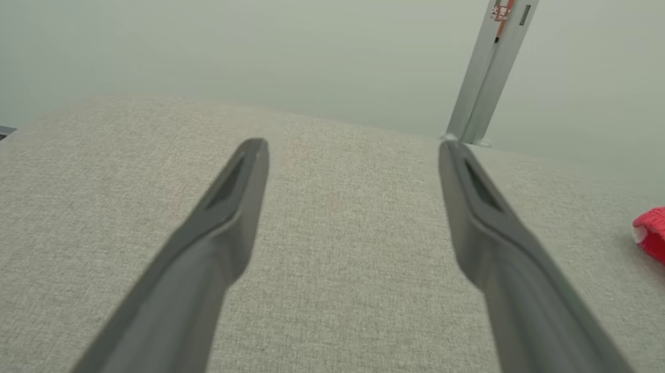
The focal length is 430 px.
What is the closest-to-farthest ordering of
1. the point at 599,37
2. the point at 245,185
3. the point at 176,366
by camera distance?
the point at 176,366 < the point at 245,185 < the point at 599,37

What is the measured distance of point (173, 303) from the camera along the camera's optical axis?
6.9 centimetres

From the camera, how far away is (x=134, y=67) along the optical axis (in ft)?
2.555

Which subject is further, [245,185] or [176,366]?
[245,185]

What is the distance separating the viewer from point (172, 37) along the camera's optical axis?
74.3 cm

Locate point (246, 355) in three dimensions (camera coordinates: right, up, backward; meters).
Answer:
(-0.044, -0.087, -0.238)

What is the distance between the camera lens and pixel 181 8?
0.713 m

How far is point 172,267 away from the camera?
7.3 cm

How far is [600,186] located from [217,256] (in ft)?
1.623

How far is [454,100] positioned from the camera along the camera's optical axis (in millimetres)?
776

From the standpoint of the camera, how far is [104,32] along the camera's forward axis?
748mm

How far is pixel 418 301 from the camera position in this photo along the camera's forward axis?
283 millimetres

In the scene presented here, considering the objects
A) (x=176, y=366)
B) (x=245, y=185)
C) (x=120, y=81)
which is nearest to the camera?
(x=176, y=366)

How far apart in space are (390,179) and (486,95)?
1.542ft

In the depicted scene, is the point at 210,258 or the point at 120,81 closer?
the point at 210,258

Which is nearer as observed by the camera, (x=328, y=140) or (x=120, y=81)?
(x=328, y=140)

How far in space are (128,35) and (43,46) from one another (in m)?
0.171

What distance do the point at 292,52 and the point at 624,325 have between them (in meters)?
0.618

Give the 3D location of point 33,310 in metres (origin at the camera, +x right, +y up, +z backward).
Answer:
(-0.161, -0.067, -0.242)

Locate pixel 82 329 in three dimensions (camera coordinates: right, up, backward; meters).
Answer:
(-0.130, -0.074, -0.236)

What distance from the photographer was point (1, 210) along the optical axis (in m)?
0.301

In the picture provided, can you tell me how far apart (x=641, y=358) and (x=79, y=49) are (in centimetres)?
89.8

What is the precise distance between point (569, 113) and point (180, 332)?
2.830ft
